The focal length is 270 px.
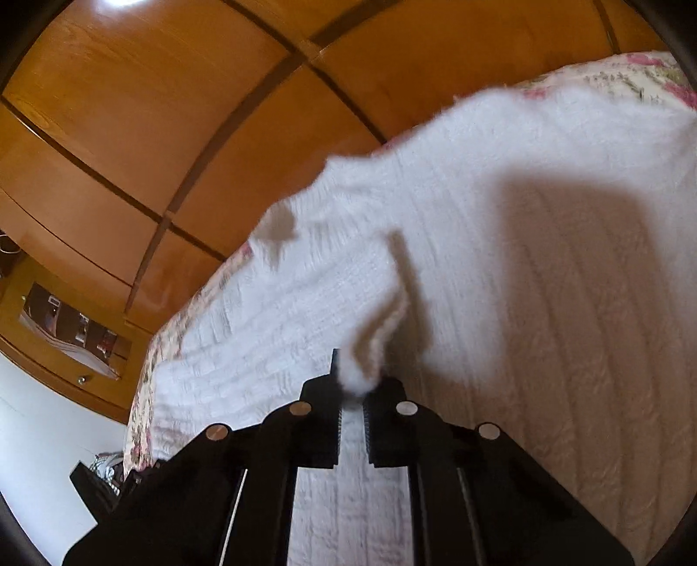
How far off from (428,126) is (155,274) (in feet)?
2.219

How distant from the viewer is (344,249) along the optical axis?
172mm

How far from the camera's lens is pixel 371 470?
0.095 metres

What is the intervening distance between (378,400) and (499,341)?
0.169 feet

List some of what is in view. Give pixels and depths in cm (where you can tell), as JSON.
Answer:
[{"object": "garment", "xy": [375, 344], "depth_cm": 11.4}, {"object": "white floor", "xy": [48, 457]}]

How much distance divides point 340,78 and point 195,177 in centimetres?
25.9

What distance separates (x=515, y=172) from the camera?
4.30 inches

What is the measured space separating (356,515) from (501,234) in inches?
5.66

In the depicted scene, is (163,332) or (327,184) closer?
(327,184)

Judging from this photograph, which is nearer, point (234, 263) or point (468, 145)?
point (468, 145)

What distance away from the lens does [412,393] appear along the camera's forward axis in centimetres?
10.5

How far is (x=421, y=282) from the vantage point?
0.127 m

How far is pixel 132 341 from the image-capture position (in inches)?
69.13

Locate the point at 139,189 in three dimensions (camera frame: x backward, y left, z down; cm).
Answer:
(-34.0, 36.7, -18.0)

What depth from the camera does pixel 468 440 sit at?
6.6 cm

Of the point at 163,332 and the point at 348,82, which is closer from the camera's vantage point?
the point at 348,82

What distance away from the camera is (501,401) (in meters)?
0.080

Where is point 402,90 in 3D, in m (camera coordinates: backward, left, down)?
(-0.233, -0.061, -0.224)
